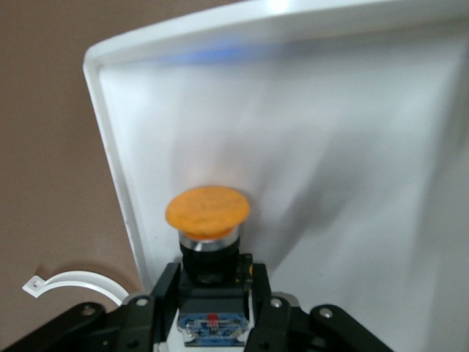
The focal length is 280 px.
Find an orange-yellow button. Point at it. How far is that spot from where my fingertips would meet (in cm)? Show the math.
Where the fingertips would meet: pixel (217, 280), depth ≈ 16.4 cm
Orange-yellow button: pixel (206, 213), depth ≈ 12.8 cm
Ahead = object depth − fingertip depth = 12.8 − 16.4 = -3.6 cm
Right of the fingertips ≈ -0.3 cm
Down from the fingertips ≈ -4.4 cm
Straight-line distance = √(ahead² + right² + down²) = √((-3.6)² + (-0.3)² + (-4.4)²) = 5.7 cm
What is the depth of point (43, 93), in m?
0.34
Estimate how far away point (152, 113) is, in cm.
13.7
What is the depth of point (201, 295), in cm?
13.4
